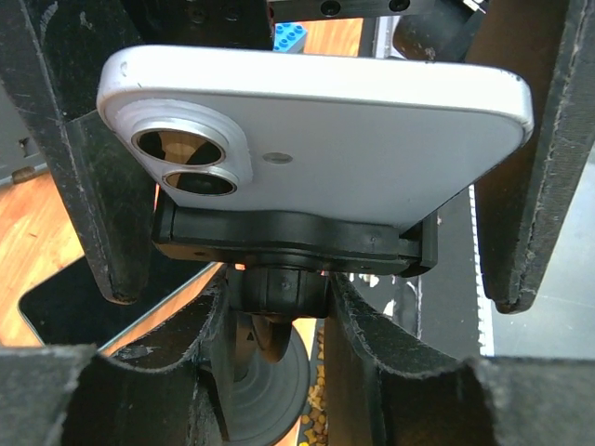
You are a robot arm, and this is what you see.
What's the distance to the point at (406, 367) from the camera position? 64 mm
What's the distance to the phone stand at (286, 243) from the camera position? 106 mm
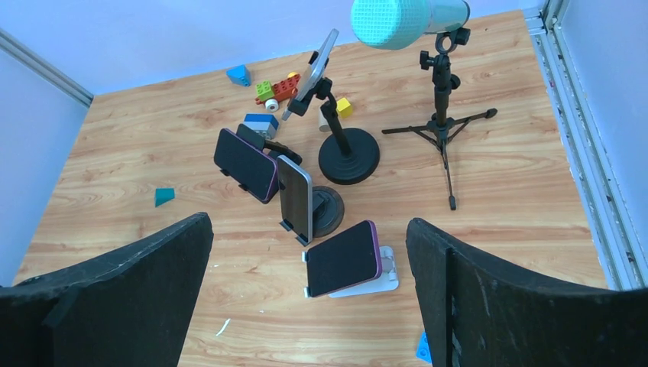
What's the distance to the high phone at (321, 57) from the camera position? 349 mm
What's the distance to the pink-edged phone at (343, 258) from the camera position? 420 mm
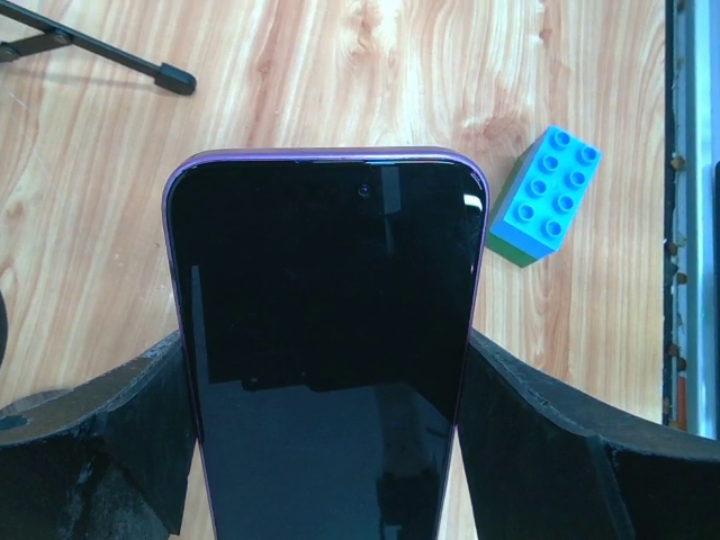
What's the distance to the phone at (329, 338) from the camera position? 116 mm
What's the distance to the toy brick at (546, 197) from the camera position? 254 mm
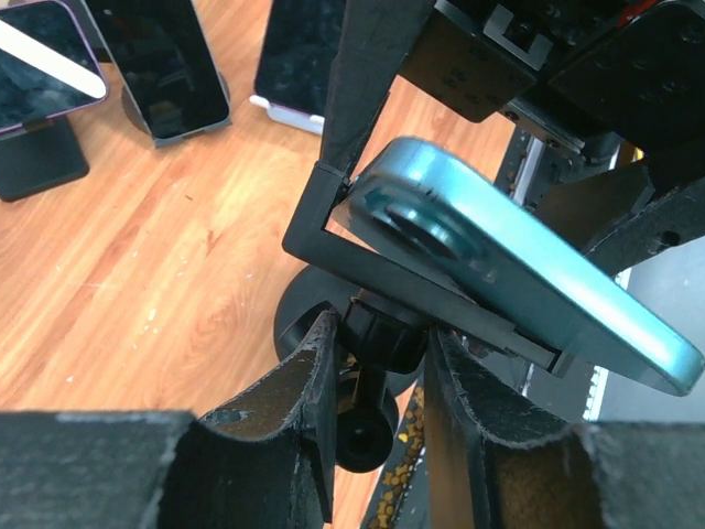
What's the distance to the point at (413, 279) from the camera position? 125 mm
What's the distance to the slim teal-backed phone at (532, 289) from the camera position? 81 mm
